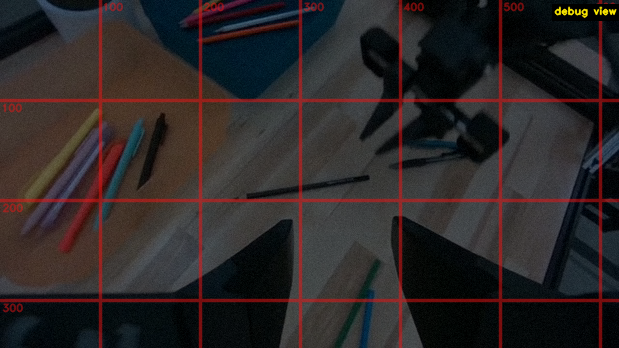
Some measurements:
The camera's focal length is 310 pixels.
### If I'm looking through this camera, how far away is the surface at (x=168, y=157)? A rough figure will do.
38 cm

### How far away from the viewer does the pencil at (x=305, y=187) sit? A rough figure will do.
40 cm

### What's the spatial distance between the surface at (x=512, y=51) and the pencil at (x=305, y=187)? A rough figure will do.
26 cm

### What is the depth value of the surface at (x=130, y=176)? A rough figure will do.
36 cm

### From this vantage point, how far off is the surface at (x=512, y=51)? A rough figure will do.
30 cm

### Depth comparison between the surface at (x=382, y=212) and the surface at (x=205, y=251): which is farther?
The surface at (x=382, y=212)

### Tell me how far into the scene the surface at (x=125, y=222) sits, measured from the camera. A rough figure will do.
31 cm

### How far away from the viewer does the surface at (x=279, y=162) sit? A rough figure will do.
41 cm

